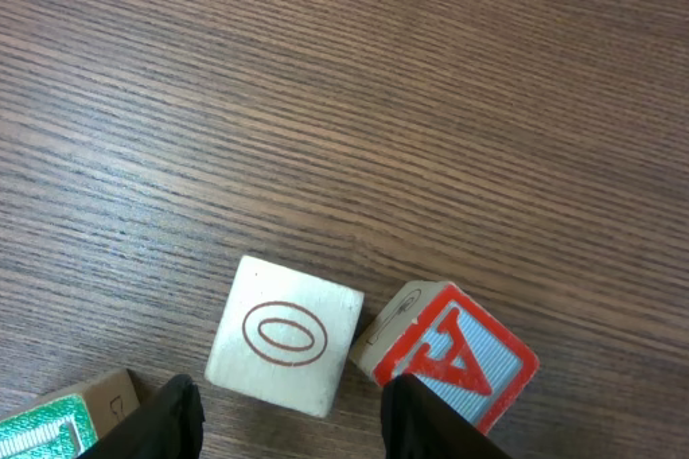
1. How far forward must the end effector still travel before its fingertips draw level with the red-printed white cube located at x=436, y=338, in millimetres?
9 mm.
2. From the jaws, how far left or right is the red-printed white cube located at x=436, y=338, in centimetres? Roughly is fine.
3 cm right.
